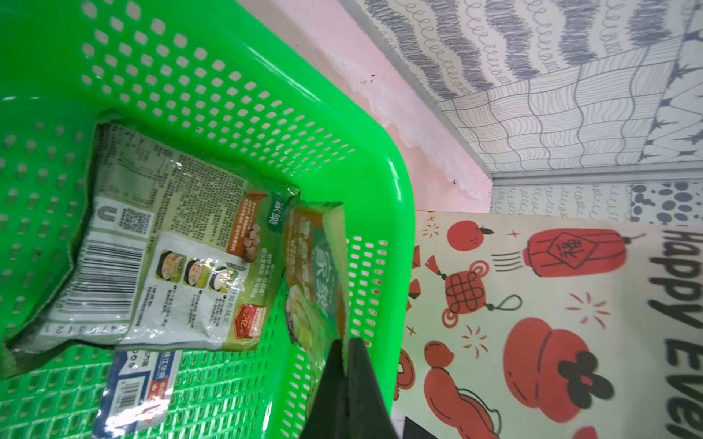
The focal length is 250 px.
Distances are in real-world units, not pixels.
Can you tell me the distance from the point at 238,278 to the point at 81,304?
3.13 inches

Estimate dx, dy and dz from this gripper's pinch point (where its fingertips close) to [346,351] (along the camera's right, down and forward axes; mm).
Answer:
(0, -6, -11)

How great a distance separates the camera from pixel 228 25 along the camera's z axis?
9.7 centimetres

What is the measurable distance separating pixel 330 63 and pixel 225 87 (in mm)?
163

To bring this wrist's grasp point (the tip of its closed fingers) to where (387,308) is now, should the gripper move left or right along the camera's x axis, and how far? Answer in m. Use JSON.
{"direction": "right", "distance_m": 0.032}

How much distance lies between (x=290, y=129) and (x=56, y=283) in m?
0.135

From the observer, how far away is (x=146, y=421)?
0.504 ft

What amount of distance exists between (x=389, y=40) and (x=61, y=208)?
0.371 m

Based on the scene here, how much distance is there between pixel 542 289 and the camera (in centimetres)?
19.3

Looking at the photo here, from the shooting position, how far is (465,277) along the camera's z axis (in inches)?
9.27

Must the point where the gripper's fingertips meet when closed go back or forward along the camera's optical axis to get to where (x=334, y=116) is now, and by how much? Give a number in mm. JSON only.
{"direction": "forward", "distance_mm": 44}

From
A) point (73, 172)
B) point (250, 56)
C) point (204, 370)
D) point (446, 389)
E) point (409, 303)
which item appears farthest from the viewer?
point (409, 303)

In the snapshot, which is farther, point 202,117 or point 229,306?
point 229,306

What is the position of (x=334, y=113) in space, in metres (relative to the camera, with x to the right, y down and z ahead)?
(-0.007, -0.053, 0.139)

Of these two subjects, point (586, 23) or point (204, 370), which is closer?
point (204, 370)

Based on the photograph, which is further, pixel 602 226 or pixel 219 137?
pixel 602 226

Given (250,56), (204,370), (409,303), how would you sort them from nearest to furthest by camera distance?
(250,56) < (204,370) < (409,303)

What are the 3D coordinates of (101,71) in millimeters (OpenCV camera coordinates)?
(-111, -60, 111)

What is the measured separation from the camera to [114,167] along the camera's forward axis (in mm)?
127

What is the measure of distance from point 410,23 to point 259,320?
0.356 m

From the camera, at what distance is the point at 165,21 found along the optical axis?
0.090 meters

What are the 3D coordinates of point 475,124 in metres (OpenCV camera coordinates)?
(0.258, -0.168, 0.496)

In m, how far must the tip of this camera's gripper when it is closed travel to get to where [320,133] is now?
0.113

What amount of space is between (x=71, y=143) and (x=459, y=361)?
294 mm

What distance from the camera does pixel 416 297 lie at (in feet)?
0.859

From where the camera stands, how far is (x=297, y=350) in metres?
0.218

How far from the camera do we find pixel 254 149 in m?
0.172
